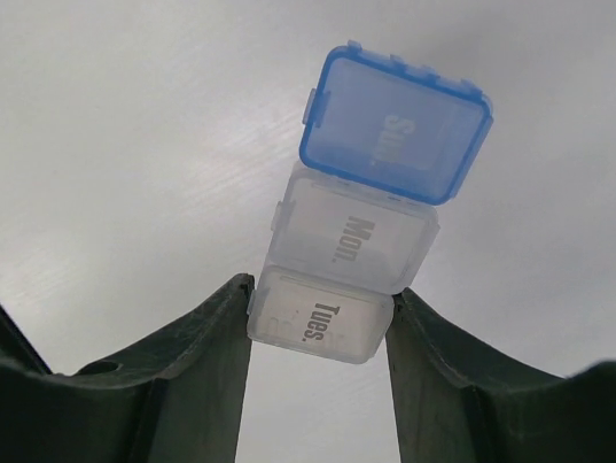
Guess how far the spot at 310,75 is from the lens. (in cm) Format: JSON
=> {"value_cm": 23.2}
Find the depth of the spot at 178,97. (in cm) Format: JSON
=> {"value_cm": 24.1}
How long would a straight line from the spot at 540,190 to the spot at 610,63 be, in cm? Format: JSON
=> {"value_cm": 6.9}
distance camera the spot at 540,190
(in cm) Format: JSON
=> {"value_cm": 23.5}
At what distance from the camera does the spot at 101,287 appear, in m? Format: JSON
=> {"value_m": 0.276}
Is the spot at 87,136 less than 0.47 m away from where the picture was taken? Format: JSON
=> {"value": true}
